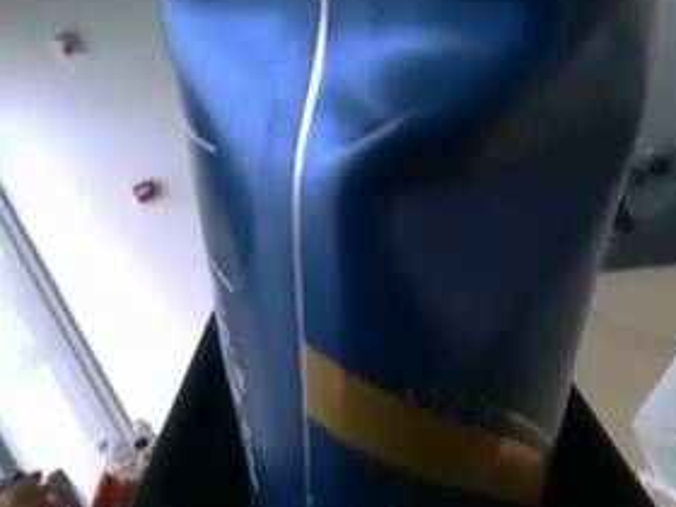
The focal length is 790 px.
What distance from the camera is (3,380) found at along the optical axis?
3.348m

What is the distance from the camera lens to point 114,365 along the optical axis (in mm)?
3556

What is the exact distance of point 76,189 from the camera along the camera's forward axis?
3.429m

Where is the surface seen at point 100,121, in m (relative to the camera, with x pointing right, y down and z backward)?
(-1.031, -0.559, -3.395)

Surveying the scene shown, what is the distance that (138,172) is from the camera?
135.45 inches

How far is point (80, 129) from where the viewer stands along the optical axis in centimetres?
339.3

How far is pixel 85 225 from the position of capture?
345.6 centimetres

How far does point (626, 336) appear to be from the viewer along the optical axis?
2.506 feet

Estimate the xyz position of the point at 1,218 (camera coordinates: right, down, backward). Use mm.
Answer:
(-1465, -147, -3368)

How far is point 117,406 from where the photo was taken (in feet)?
11.628

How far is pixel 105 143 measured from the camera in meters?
3.411

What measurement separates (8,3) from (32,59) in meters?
0.239

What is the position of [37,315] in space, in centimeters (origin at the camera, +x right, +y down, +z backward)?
(-133.1, 27.6, -340.8)
